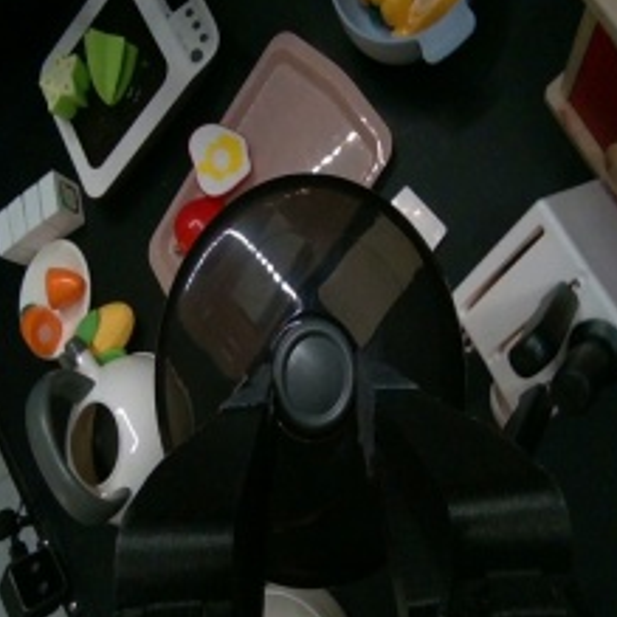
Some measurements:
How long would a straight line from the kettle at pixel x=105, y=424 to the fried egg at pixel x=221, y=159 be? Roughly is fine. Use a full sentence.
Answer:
The vector from the kettle at pixel x=105, y=424 to the fried egg at pixel x=221, y=159 has a length of 20 centimeters.
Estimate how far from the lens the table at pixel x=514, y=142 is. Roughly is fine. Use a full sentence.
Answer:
The distance between the camera and the table at pixel x=514, y=142 comes out to 35 centimeters.
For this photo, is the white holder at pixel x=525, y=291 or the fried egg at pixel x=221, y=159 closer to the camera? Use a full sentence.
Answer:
Between the white holder at pixel x=525, y=291 and the fried egg at pixel x=221, y=159, the one that comes first in depth is the white holder.
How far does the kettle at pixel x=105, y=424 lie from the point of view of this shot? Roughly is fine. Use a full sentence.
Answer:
Along the camera's viewing axis, the kettle at pixel x=105, y=424 is 37 centimeters out.
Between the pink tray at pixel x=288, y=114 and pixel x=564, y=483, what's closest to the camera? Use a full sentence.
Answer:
In this photo, of the pink tray at pixel x=288, y=114 and pixel x=564, y=483, the one closer to the camera is pixel x=564, y=483.
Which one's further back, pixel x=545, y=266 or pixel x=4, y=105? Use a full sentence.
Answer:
Of the two, pixel x=545, y=266 and pixel x=4, y=105, the farther is pixel x=4, y=105.
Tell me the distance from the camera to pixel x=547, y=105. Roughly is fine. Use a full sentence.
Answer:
In camera coordinates, pixel x=547, y=105 has a depth of 34 centimeters.
